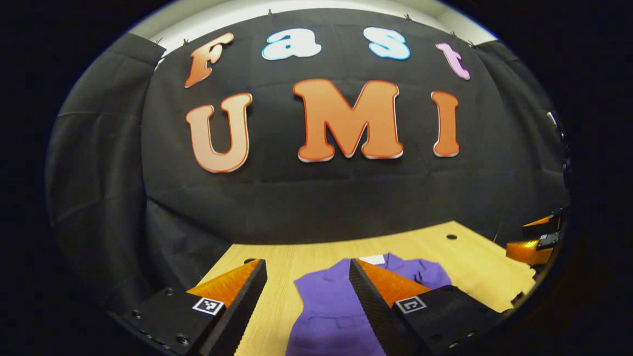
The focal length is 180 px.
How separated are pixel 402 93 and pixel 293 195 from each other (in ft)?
2.000

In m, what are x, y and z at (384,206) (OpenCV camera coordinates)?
(0.281, 0.130, 0.682)

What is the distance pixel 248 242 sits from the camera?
735 millimetres

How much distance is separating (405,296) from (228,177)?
69.9 cm

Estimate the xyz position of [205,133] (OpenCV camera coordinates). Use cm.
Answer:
(-45.6, -21.5, 60.4)

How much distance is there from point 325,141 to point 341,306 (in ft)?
1.865

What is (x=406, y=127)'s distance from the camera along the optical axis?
0.579 m

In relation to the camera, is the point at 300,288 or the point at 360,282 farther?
the point at 300,288

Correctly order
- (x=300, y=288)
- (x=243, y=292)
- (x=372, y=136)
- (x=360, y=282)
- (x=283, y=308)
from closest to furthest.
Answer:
(x=243, y=292) < (x=360, y=282) < (x=283, y=308) < (x=300, y=288) < (x=372, y=136)

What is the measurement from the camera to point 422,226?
2.403 ft

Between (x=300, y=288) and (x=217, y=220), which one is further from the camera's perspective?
(x=217, y=220)

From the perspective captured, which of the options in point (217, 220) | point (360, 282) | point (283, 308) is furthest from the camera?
point (217, 220)

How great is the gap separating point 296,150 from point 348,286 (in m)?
0.529

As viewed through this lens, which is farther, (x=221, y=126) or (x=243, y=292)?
(x=221, y=126)

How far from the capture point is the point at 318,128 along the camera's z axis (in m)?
0.572

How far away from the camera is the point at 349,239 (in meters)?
0.735

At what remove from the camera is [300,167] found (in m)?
0.623

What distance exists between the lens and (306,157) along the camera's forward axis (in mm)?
606

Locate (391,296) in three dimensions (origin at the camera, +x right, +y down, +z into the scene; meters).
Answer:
(0.046, 0.078, 0.075)

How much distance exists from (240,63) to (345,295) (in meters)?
1.022

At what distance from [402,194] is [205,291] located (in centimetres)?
73.4

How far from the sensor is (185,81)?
0.562 metres

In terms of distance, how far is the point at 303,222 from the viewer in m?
0.698
